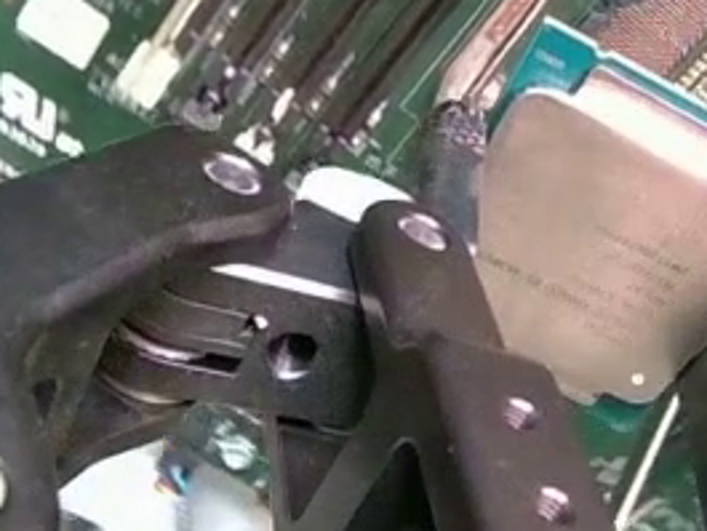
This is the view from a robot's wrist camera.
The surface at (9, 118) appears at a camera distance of 0.209 meters.
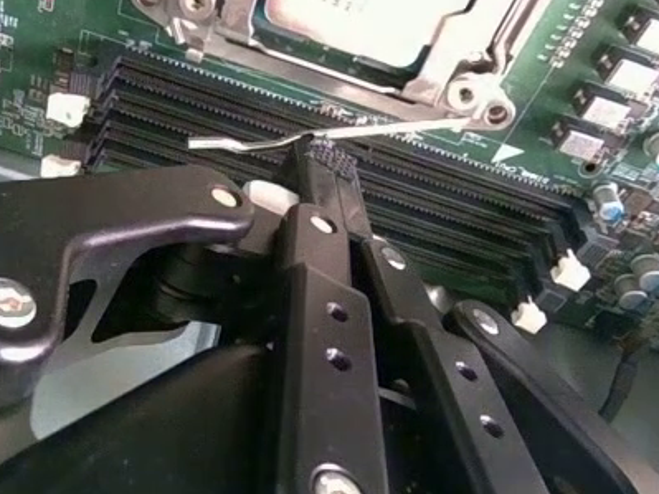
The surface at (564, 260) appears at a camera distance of 0.187 meters.
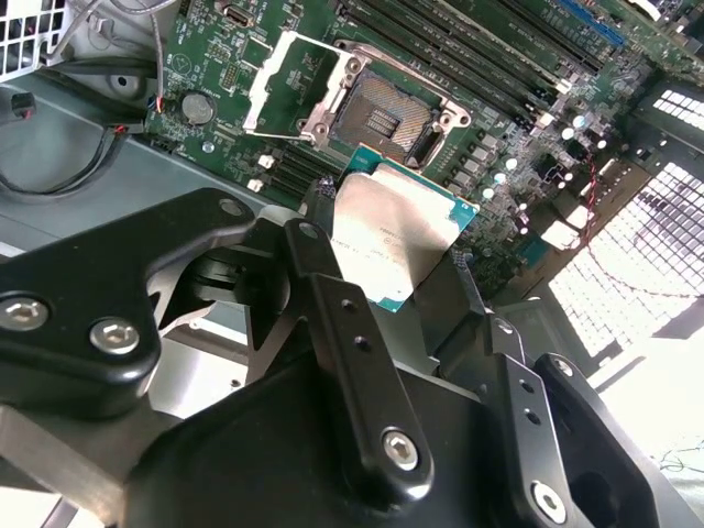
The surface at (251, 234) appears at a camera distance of 0.110 meters.
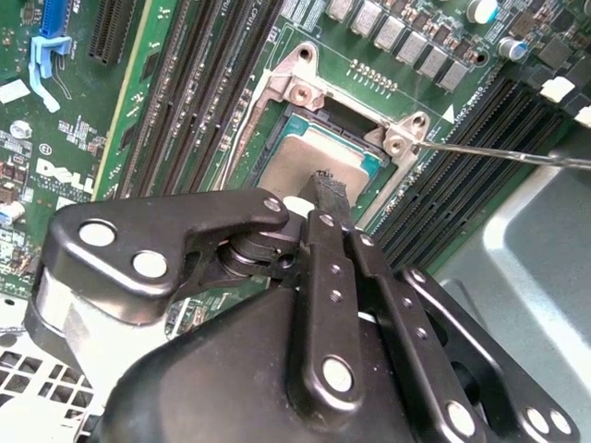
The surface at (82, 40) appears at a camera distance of 0.137 meters.
